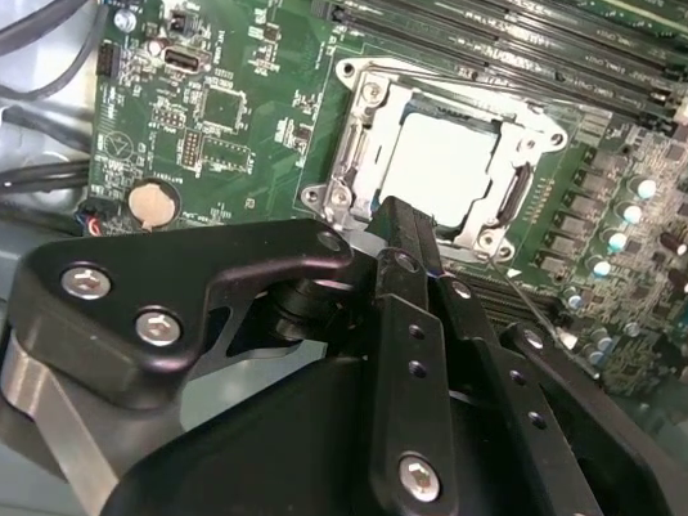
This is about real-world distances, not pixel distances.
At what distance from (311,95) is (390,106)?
3.3 cm

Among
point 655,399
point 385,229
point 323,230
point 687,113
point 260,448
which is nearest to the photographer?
point 260,448

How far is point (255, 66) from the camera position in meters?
0.208

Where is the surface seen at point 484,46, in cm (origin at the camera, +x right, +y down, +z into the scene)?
(5.6, -8.4, 20.0)

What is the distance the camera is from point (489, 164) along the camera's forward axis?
8.49 inches

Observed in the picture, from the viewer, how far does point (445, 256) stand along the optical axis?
9.53 inches

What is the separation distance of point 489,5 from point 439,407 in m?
0.171

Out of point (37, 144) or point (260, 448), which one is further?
point (37, 144)

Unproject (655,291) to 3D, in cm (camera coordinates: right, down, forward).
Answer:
(15.7, 1.7, 24.9)

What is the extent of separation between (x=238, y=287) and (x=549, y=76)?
0.171 metres

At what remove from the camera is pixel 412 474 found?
0.065 m

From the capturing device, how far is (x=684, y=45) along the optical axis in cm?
19.0

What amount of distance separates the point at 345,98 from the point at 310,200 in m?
0.048

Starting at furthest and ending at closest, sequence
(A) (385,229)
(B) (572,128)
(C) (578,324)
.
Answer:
(C) (578,324) > (B) (572,128) > (A) (385,229)

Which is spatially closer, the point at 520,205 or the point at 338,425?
the point at 338,425

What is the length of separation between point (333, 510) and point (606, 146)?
0.209 metres

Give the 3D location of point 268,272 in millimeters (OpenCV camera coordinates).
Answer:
(-15, 3, 99)

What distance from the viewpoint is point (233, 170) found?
0.745ft

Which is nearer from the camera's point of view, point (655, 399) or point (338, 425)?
point (338, 425)

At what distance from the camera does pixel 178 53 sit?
0.634 feet

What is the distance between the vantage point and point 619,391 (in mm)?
277

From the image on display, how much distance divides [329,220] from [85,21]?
13.2 cm

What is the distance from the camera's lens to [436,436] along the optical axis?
2.84 inches
